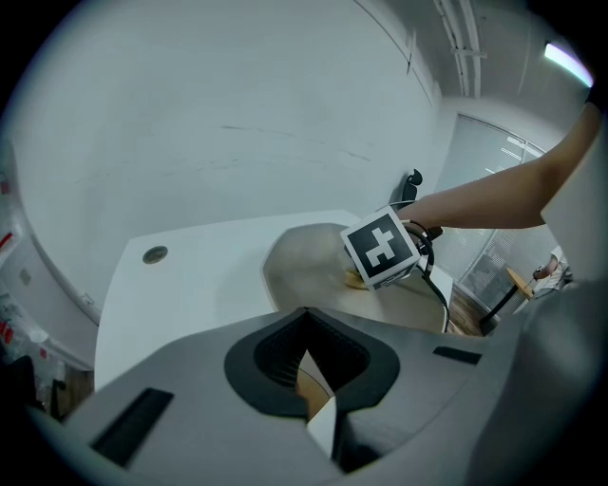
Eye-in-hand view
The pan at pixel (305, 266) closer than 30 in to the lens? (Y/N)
Y.

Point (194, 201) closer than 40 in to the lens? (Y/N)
Y.

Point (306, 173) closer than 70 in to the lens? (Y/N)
Y.

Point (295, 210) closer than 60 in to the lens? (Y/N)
Y.

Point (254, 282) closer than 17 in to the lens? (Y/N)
Y.

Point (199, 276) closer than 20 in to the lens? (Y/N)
Y.

